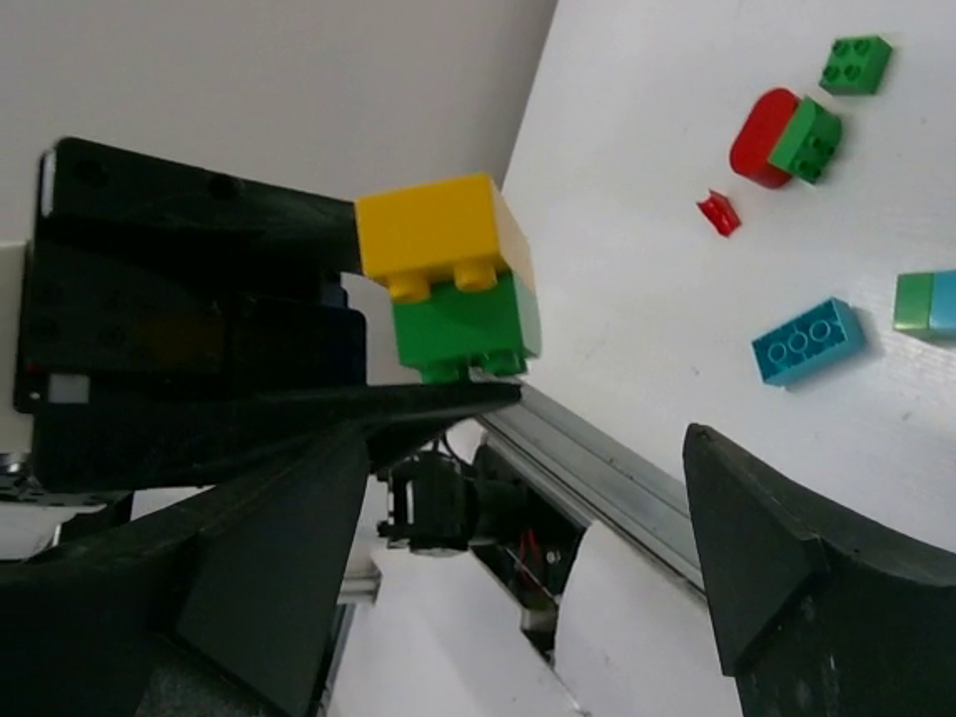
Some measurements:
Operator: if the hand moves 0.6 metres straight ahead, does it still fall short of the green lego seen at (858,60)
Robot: no
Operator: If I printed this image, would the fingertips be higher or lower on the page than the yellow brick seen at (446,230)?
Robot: lower
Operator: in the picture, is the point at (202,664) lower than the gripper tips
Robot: yes
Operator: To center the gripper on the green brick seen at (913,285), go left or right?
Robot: right
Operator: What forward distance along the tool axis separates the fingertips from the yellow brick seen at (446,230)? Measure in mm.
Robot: about 34 millimetres
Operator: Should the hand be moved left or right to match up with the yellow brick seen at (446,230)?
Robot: left
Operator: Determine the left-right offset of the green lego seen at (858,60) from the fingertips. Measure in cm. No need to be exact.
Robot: right by 20 centimetres
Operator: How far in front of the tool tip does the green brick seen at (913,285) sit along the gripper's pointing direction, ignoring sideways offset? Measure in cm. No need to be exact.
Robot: about 18 centimetres
